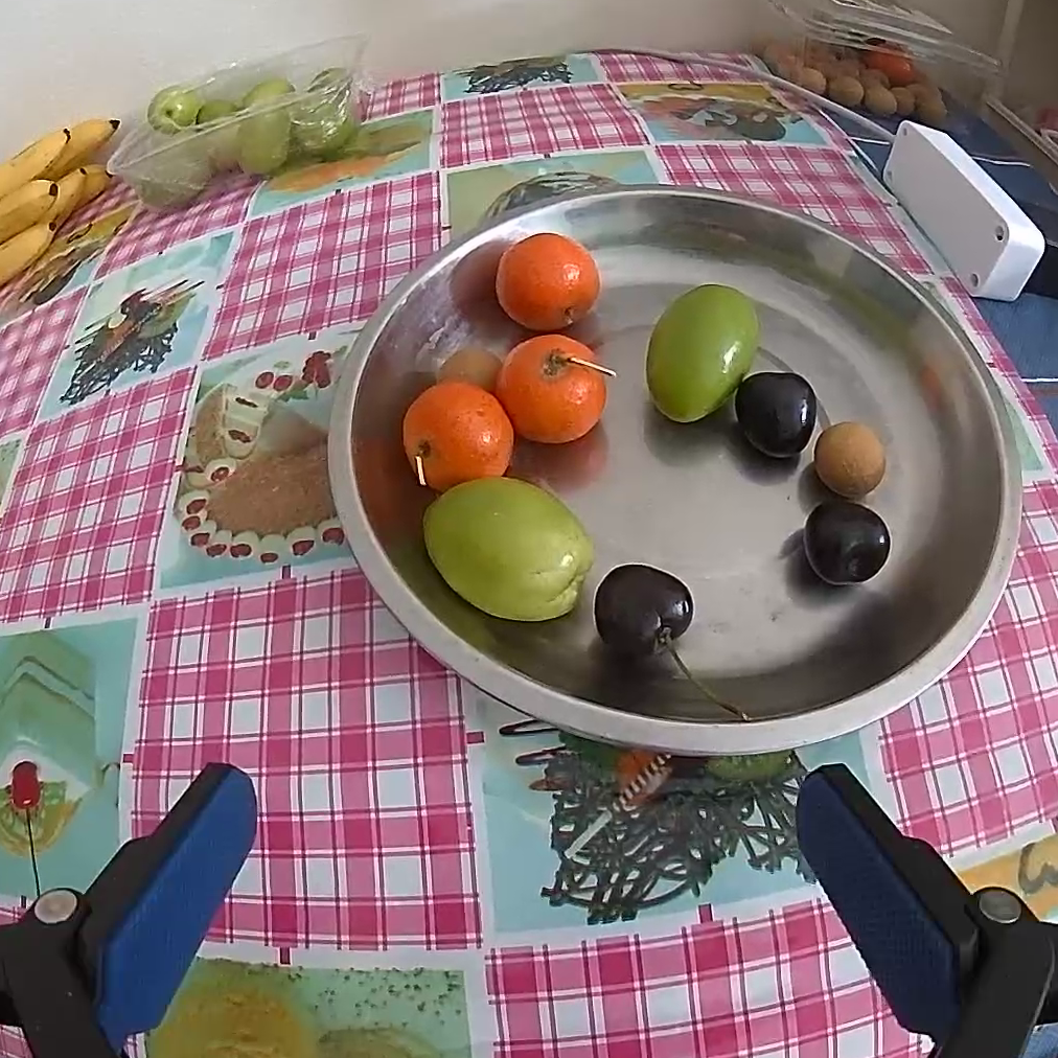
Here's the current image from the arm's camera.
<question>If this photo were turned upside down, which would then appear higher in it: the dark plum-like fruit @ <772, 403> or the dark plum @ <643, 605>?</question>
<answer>the dark plum</answer>
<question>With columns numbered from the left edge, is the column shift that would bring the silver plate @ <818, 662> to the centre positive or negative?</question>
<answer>negative</answer>
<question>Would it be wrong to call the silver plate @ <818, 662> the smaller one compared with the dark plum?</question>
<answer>yes</answer>
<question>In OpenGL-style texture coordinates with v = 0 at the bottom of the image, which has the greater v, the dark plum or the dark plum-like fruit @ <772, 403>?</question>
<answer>the dark plum-like fruit</answer>
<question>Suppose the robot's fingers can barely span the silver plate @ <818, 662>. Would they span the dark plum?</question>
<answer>yes</answer>
